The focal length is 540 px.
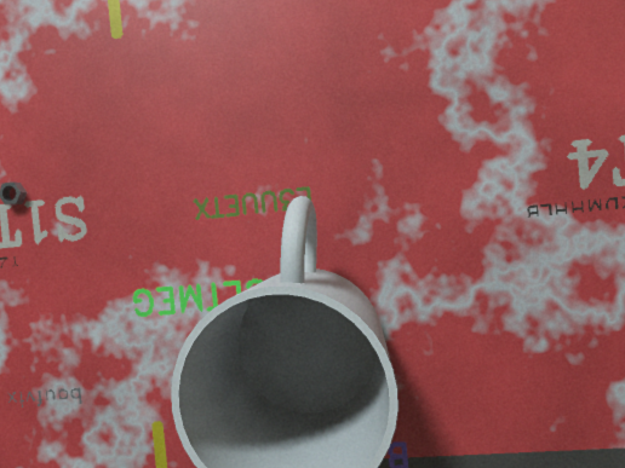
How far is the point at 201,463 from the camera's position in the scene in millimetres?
201

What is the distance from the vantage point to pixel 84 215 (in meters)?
0.318

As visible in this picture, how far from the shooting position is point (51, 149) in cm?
31.9

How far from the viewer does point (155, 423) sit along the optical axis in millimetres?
314

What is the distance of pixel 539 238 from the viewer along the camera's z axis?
297mm

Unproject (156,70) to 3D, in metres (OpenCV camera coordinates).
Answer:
(-0.091, -0.095, 0.314)

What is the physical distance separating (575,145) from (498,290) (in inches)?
3.44

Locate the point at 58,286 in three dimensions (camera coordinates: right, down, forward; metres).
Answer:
(-0.153, 0.032, 0.319)

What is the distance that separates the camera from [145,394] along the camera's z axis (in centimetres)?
31.4

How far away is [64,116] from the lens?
319 millimetres

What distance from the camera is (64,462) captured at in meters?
0.318

